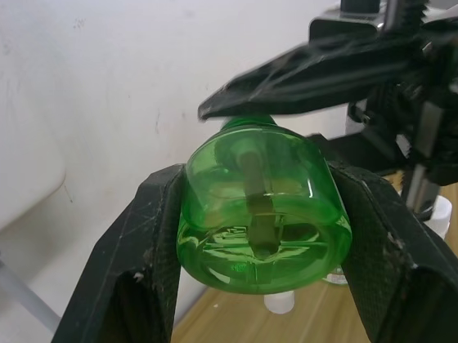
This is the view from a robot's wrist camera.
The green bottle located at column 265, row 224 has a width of 3.9 centimeters.
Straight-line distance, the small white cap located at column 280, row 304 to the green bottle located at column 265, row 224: 22.2 centimeters.
